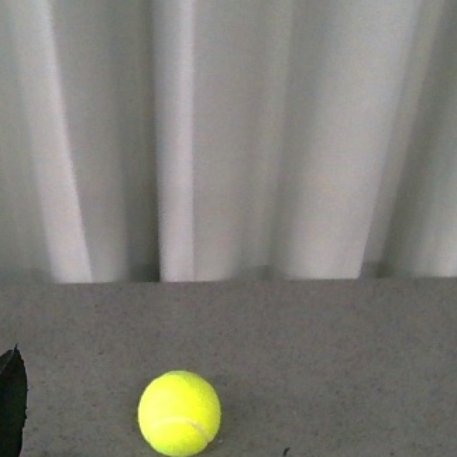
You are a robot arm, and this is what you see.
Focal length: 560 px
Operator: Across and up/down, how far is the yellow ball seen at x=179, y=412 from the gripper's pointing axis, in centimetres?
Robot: left by 2.7 and down by 25.3
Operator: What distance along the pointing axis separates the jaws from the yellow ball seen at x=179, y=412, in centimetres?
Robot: 22.7
